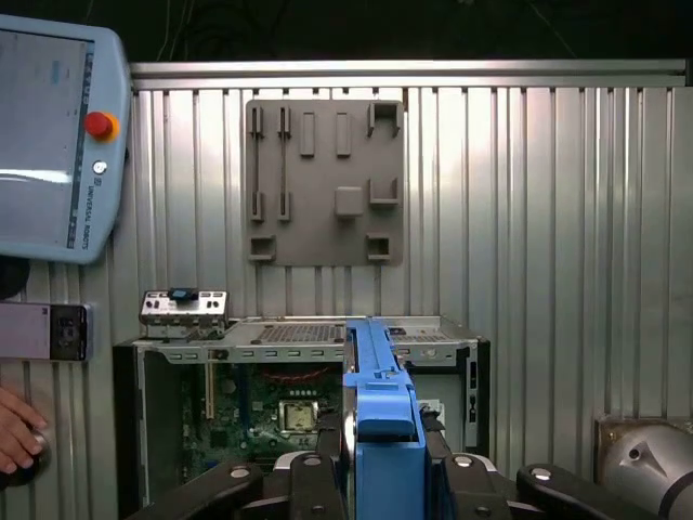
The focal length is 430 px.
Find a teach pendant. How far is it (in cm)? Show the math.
Position in the image: (55, 142)
Edge pixels: (66, 23), (66, 261)
Apparent span = 261 - 23 = 238 px
Real span ≈ 29.5 cm
Distance from the camera = focal length · real span / apparent span = 430 · 29.5 / 238 = 53.3 cm
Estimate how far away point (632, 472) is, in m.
0.55
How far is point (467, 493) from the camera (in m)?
0.10
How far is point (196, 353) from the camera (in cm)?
40.3
